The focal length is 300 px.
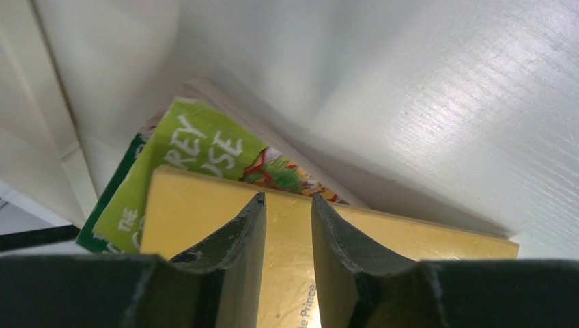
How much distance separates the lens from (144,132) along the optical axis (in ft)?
0.61

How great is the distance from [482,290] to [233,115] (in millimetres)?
140

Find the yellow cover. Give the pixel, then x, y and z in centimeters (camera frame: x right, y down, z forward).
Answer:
[205,206], at (-4.8, 2.3, 16.4)

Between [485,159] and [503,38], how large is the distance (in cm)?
6.3

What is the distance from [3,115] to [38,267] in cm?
31.2

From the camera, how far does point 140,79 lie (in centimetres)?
20.2

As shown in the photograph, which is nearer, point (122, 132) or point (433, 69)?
point (433, 69)

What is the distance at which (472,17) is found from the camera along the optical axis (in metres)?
0.11

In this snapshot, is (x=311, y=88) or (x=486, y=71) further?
(x=311, y=88)

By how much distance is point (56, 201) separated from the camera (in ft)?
1.29

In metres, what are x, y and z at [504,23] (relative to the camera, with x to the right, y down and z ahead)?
(0.077, -0.051, 0.105)

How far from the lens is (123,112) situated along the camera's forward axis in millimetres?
240

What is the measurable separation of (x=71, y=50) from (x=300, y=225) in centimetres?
20.3

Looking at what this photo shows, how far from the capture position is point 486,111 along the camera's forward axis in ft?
0.43

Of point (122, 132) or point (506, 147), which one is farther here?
point (122, 132)

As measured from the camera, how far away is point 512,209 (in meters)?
0.17

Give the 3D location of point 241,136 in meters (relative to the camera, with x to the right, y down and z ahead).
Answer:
(-0.027, -0.015, 0.157)

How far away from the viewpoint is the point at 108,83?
0.720 feet
